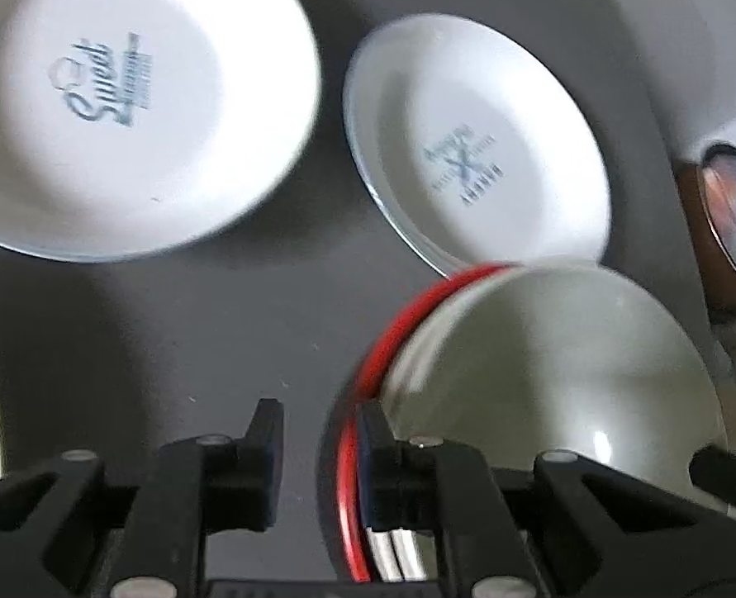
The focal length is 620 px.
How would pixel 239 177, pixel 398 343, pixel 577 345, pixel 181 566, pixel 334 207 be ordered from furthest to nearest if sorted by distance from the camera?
pixel 334 207 > pixel 239 177 > pixel 577 345 > pixel 398 343 > pixel 181 566

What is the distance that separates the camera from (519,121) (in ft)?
1.213

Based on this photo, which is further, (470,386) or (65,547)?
(470,386)

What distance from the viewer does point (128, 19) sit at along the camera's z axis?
10.79 inches

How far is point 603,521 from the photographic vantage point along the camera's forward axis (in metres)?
0.076

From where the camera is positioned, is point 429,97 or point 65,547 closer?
point 65,547

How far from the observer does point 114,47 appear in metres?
0.268

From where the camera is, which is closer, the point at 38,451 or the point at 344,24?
the point at 38,451

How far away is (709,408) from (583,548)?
190mm

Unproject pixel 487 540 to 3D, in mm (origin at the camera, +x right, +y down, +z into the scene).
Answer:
(15, 30, 73)

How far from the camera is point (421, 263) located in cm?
32.1

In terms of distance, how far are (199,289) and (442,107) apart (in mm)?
179

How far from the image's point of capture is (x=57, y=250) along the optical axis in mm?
205

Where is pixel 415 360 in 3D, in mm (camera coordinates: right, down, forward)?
(16, 20, 200)

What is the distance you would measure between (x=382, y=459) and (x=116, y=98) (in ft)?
0.754

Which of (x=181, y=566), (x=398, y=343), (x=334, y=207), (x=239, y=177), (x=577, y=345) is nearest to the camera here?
(x=181, y=566)

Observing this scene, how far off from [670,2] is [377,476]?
70.7 centimetres

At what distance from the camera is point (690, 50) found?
695 millimetres

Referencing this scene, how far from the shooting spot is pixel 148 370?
24.7 cm

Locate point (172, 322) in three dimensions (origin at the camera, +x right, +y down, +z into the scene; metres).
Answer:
(-0.083, 0.010, 0.256)

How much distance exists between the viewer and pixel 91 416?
23.2 cm

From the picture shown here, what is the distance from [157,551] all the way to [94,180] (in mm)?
221

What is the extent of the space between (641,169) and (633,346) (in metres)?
0.259
